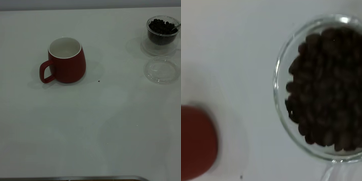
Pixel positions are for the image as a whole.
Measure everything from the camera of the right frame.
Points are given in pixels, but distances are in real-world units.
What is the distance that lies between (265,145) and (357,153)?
163 mm

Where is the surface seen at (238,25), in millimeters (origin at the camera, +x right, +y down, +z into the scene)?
(-34, -69, 358)

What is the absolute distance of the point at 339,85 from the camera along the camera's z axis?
211 millimetres

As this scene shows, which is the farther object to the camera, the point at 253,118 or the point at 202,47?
the point at 202,47

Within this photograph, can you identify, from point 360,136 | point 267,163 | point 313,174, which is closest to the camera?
point 360,136

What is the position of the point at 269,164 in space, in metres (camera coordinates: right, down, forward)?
(-0.002, 0.078, 0.346)

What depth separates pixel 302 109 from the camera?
226mm

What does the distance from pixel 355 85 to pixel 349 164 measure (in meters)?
0.098

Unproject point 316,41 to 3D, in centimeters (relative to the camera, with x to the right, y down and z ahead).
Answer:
(2.9, -3.2, 21.5)

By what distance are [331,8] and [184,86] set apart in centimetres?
24.0

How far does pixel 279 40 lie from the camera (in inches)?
12.59

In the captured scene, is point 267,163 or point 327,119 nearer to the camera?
point 327,119

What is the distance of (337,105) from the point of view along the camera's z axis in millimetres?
210

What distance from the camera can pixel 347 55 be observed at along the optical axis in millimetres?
208

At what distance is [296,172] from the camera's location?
32.1 cm

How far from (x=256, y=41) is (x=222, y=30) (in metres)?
0.056

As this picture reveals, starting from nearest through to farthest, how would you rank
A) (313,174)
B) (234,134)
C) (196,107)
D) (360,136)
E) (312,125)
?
(360,136) < (312,125) < (313,174) < (234,134) < (196,107)

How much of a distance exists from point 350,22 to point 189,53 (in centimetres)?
26.8

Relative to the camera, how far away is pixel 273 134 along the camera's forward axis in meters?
0.337

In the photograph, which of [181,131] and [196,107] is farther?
[196,107]

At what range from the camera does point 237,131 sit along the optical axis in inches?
14.84

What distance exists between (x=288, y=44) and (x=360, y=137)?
8.2 centimetres

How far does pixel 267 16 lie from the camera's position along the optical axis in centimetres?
32.9
